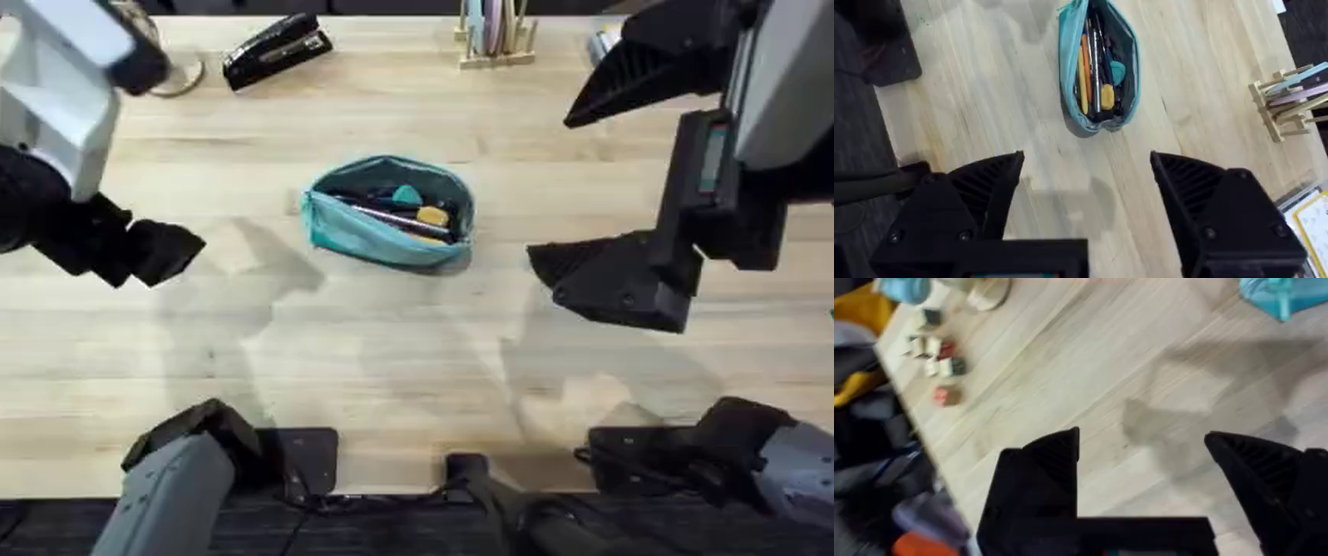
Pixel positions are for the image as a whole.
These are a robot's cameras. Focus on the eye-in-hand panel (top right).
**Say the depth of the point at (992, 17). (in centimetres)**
About 47.6 cm.

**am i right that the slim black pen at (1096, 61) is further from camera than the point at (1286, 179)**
No.

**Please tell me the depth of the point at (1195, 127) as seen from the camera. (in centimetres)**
About 53.1 cm.

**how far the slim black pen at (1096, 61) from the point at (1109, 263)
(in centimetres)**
About 33.7 cm.

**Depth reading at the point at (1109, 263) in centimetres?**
About 47.4 cm.

